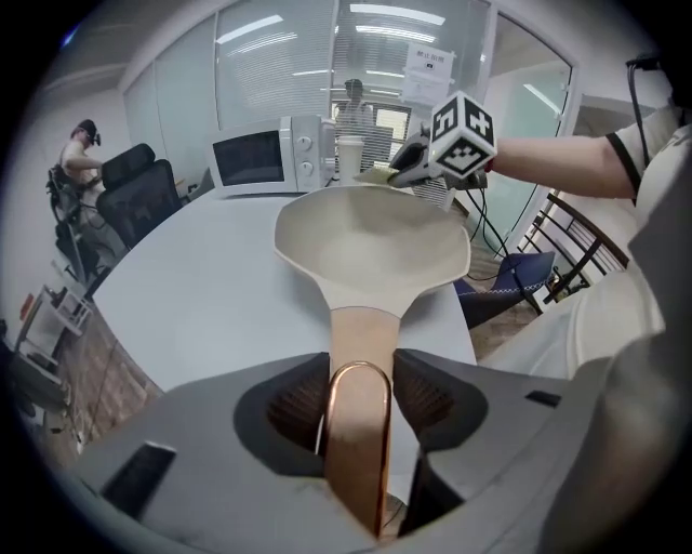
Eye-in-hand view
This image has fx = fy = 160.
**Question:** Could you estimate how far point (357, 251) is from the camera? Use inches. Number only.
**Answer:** 13.2

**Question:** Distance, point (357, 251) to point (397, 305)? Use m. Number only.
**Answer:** 0.202

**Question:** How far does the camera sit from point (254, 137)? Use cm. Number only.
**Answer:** 37.3

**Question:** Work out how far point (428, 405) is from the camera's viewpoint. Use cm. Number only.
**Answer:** 7.3

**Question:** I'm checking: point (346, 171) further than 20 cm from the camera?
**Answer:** yep

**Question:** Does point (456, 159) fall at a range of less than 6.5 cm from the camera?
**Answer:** nope

